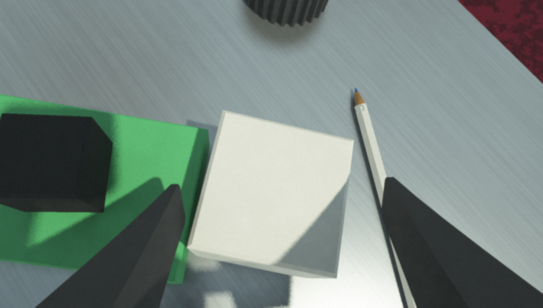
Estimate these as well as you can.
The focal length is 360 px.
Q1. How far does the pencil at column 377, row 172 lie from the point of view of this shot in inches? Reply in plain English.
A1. Roughly 7.4 inches from the viewpoint.

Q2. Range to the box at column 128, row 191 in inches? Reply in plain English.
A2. The depth is 5.9 inches.

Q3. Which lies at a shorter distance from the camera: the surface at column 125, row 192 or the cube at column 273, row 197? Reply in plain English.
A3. It's the cube at column 273, row 197.

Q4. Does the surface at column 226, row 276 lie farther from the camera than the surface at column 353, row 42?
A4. No

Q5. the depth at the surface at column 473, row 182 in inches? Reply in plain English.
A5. About 7.8 inches from the camera.

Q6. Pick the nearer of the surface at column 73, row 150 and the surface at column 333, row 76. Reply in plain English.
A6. The surface at column 73, row 150.

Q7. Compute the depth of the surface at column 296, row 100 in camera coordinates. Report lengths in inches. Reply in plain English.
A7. Approximately 7.9 inches.

